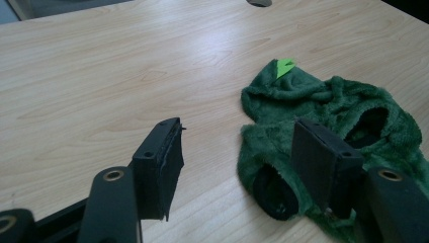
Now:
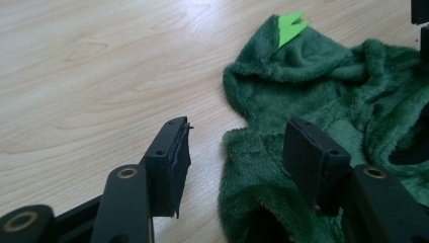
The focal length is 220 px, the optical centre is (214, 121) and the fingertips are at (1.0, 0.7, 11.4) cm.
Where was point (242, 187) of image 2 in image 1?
[252, 156]
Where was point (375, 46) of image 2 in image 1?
[337, 79]
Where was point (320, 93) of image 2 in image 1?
[303, 108]
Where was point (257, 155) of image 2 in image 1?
[261, 138]
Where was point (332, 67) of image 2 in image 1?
[311, 91]
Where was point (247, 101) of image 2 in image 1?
[256, 110]
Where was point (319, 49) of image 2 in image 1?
[303, 81]
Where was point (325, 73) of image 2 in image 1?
[306, 95]
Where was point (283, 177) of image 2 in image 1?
[278, 152]
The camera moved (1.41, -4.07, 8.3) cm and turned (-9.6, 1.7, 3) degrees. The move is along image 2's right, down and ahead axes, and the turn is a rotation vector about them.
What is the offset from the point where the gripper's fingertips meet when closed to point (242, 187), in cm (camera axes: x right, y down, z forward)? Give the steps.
In image 1: (252, 156)
Lens distortion: small
Corrected for the turn = (252, 156) rotated by (9.6, -1.7, -3) degrees = (246, 117)
Disparity in y = 117 - 187 = -70 px
Pixels from centre = 117 - 121 = -4 px
Depth = (focal length × move down - pixels from centre × move ahead) / disparity = (220 × (-4.07) - (-4) × 8.3) / (-70) = (-895.4 - (-33.2)) / (-70) = -862.2 / (-70) = 12.3 cm
Right of the camera = (x - centre x) × depth / focal length = (242 - 214) × 12.3 / 220 = 1.6 cm
Down from the camera = (y - centre y) × depth / focal length = (187 - 121) × 12.3 / 220 = 3.7 cm
Offset = (right, down, depth) - fingertips = (1.6, 3.7, 12.3) - (1.0, 0.7, 11.4) = (0.6, 3.0, 0.9) cm
If I closed now, would that point be between the fingertips? no
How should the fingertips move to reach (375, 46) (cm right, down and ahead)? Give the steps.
In image 1: (337, 79)
Lens distortion: small
Corrected for the turn = (337, 79) rotated by (9.6, -1.7, -3) degrees = (331, 34)
Disparity in x = 331 - 375 = -44 px
Pixels from centre = 331 - 214 = 117 px
Depth = (focal length × move right - pixels from centre × move ahead) / disparity = (220 × 1.41 - 117 × 8.3) / (-44) = (310.2 - 971.1) / (-44) = -660.9 / (-44) = 15.0 cm
Right of the camera ≈ 11.1 cm
Down from the camera ≈ -5.2 cm
Offset = (right, down, depth) - fingertips = (11.1, -5.2, 15.0) - (1.0, 0.7, 11.4) = (10.1, -5.9, 3.6) cm
If I closed now, would that point be between the fingertips? no
